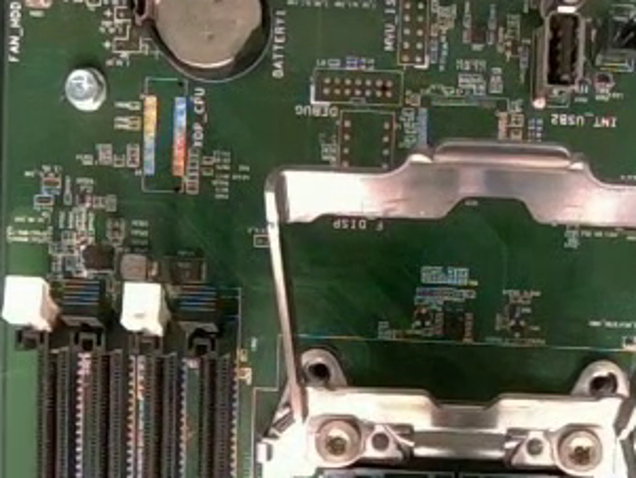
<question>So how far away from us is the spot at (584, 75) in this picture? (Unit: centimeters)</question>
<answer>16.3</answer>
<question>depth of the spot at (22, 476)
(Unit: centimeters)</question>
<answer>17.1</answer>
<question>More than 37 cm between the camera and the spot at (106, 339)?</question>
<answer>No.</answer>
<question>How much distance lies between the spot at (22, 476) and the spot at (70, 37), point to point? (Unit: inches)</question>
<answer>3.4</answer>
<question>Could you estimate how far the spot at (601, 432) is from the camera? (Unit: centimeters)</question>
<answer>15.5</answer>
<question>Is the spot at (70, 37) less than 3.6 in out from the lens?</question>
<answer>No.</answer>
